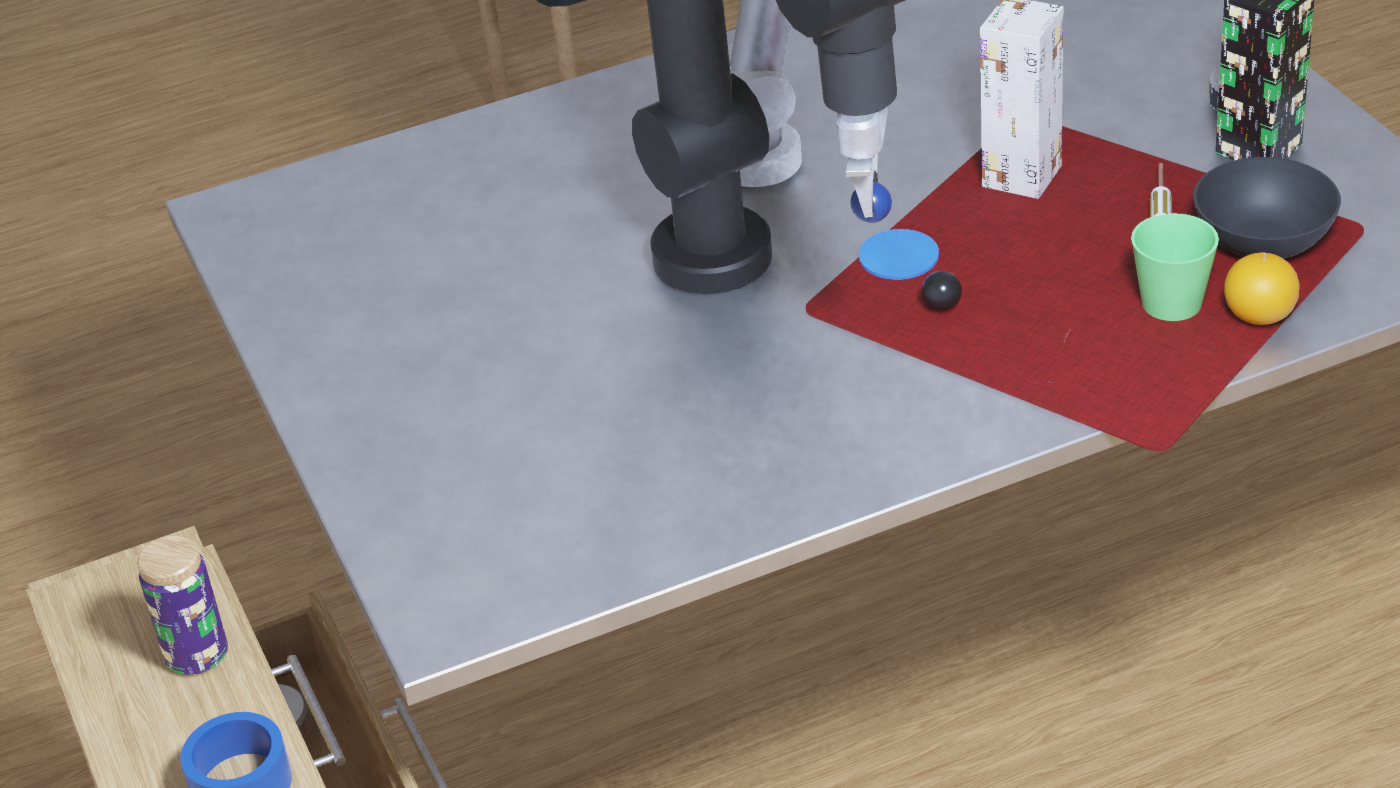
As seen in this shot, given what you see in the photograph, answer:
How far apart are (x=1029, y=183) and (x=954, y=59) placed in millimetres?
312

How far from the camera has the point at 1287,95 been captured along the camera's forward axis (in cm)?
275.1

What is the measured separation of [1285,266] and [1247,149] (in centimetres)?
28.5

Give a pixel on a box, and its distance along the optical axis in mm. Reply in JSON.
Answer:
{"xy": [1021, 96], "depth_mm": 2713}

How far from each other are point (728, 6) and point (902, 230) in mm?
1907

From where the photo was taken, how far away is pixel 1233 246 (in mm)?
2631

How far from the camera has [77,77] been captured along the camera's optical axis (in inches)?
180.18

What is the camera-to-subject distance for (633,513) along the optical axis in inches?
96.05

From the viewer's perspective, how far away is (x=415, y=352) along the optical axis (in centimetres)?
266.9

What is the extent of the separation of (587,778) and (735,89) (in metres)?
0.973

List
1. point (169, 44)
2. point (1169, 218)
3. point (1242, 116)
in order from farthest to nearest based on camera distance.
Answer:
point (169, 44) → point (1242, 116) → point (1169, 218)

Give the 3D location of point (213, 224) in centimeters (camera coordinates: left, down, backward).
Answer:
(56.6, -19.7, -289.0)

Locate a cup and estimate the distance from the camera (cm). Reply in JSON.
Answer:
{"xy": [1173, 264], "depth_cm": 253.8}

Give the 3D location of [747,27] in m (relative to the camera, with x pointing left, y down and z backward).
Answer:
(-0.053, -0.407, -2.756)

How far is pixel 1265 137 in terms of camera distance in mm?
2768

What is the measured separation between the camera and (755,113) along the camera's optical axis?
8.601 ft

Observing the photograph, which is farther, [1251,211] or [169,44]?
[169,44]

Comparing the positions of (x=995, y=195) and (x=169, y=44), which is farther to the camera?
(x=169, y=44)

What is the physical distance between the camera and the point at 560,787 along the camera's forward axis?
3130mm
